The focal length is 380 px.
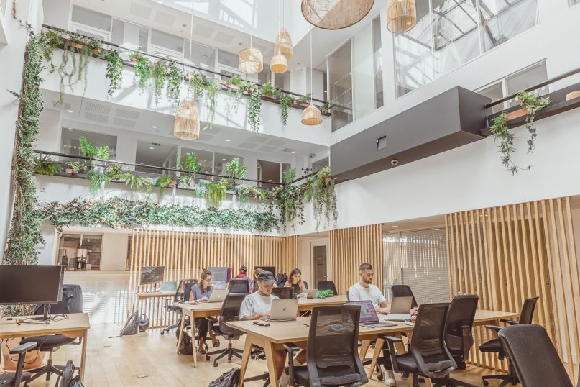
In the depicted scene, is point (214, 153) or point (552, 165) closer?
point (552, 165)

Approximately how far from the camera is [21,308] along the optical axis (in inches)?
231

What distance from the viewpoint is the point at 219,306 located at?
6.35m

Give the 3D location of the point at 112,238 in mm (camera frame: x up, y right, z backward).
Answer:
(-1386, -5466, -11619)

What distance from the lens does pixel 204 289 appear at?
8.20 m

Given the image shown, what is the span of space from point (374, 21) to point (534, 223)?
23.1ft

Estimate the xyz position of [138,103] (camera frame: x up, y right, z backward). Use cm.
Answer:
(224, -377, -943)

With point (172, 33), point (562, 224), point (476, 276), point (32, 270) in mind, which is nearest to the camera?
point (32, 270)

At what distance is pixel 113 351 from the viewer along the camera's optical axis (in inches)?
279

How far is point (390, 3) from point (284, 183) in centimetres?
680

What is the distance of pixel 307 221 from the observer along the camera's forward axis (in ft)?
36.7

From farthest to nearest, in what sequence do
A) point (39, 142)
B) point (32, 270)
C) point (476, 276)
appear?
point (39, 142) > point (476, 276) > point (32, 270)

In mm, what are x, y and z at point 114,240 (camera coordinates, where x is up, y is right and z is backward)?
(-1453, -5403, -11625)

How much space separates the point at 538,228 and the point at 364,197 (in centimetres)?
396

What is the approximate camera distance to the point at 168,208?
10381mm

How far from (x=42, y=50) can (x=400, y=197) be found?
853 cm

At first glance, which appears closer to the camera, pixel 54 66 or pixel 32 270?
pixel 32 270

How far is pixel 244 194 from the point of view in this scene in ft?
38.0

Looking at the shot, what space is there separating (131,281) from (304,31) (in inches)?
351

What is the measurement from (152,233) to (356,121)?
642 centimetres

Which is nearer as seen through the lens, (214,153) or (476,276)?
(476,276)

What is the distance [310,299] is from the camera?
7727mm

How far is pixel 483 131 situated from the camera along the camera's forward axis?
6.42 m
